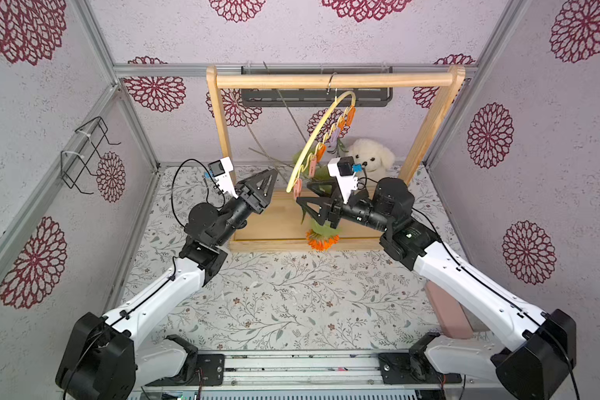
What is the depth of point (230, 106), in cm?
107.6
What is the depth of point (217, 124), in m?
0.684
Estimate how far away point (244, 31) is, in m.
0.872
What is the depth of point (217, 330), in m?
0.820
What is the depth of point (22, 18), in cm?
63.1
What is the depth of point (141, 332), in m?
0.451
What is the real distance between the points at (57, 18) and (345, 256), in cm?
104.6
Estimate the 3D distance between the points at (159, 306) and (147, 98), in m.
0.814
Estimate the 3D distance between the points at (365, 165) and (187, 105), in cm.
67.8
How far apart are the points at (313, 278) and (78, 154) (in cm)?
75.5
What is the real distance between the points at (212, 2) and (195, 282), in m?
0.748
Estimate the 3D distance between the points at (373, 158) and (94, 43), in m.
0.944
